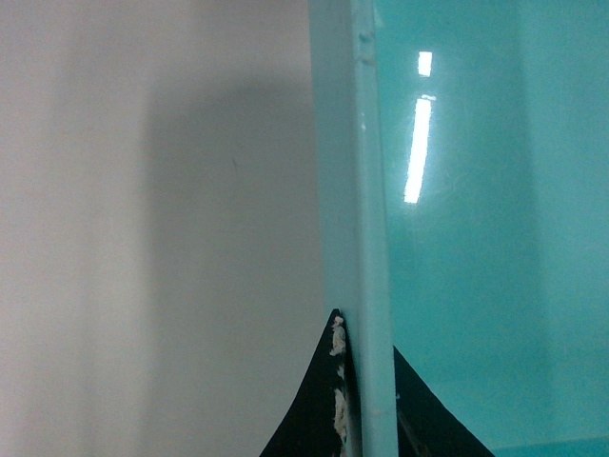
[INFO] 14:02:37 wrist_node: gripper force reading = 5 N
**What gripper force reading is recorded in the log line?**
5 N

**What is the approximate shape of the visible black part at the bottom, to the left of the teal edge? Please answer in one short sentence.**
It is roughly triangular, tapering to a point at the top.

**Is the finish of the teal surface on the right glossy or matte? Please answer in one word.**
Glossy

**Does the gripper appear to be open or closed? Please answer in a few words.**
Nearly closed

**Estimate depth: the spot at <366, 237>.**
0.063 metres.

